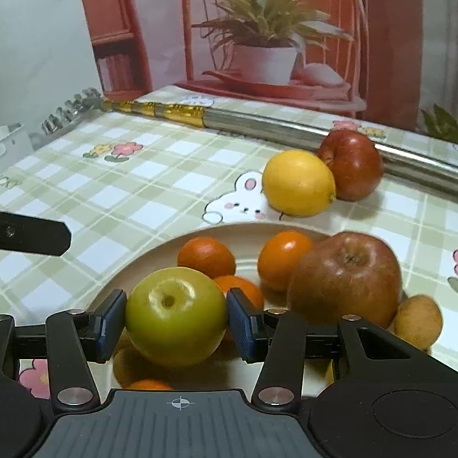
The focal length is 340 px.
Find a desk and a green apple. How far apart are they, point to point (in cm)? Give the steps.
Desk: at (110, 189), depth ≈ 36.4 cm
Green apple: at (176, 317), depth ≈ 12.4 cm
Gap in the image plane ≈ 9.9 cm
Depth gap = 36.4 - 12.4 = 24.0 cm
Straight-line distance = √(gap in the image plane² + depth gap²) = √(9.9² + 24.0²) = 26.0 cm
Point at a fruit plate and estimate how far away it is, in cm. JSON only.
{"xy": [147, 258], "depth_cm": 23.0}
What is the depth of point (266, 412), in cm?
5.5
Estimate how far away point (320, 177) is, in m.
0.249
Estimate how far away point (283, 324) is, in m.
0.090
